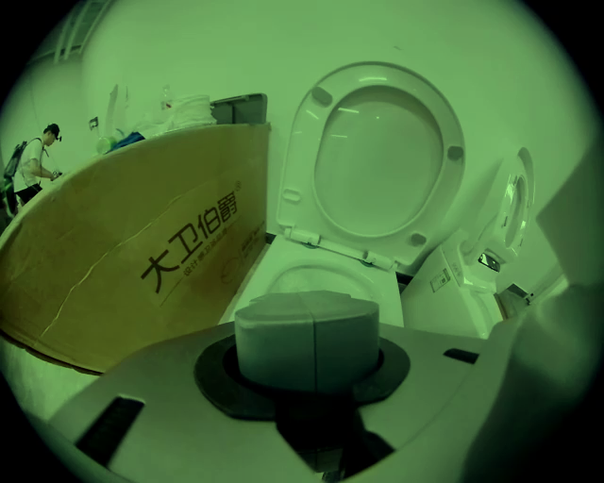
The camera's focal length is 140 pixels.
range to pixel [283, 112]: 16.1 in
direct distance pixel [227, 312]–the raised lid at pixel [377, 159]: 28.9 in
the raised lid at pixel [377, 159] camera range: 9.0 in
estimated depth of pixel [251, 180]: 19.0 in
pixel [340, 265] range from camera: 14.3 in
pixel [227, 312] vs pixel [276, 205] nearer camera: Pixel [227, 312]
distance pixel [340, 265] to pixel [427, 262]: 22.5 in
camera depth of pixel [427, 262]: 22.8 in
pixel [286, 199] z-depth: 11.9 in
